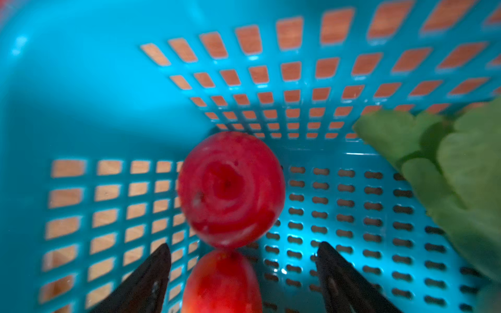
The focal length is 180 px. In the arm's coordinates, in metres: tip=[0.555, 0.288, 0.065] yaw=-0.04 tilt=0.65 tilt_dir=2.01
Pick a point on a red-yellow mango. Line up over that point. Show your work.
Red-yellow mango: pixel (222, 282)
Going straight down, the gripper lands at: (242, 250)
Offset right in the picture ≈ -0.010 m
Offset up in the picture ≈ -0.015 m
Picture right, in the arm's axes = (cos(yaw), sin(yaw)) = (cos(-0.04), sin(-0.04)) = (0.999, -0.040)
Picture up, in the arm's axes = (-sin(yaw), cos(yaw)) = (0.040, 0.999)
Move = offset right × picture right + offset up × picture up = -0.010 × (0.999, -0.040) + (-0.015) × (0.040, 0.999) = (-0.011, -0.015) m
Goal = tip + move = (0.555, 0.288) + (-0.011, -0.015) = (0.544, 0.273) m
Distance to move = √((-0.011)² + (-0.015)²) = 0.019 m
Lined up already (within 0.02 m)? 0.019 < 0.02, so yes
